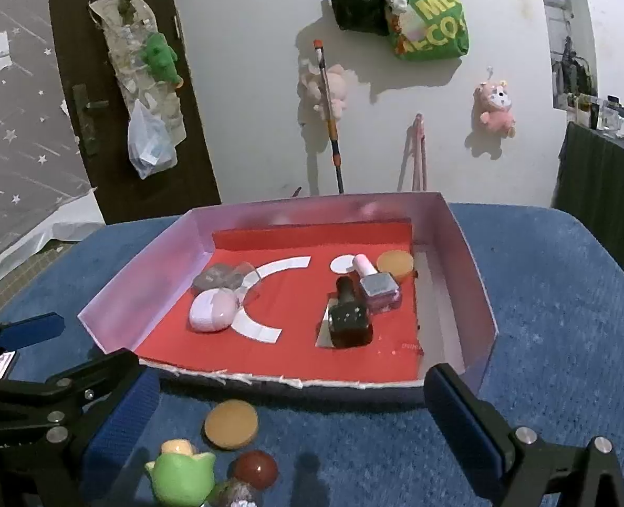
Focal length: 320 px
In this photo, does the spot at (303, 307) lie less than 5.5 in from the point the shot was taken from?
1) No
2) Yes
1
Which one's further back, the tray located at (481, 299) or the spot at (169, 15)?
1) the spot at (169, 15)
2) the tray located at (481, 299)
1
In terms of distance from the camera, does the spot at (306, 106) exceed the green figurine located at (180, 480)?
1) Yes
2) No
1
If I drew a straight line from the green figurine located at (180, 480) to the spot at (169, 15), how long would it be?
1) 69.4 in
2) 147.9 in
1
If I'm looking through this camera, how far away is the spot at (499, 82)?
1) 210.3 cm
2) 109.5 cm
2
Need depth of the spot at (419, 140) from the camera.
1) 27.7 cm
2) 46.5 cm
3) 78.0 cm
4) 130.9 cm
4
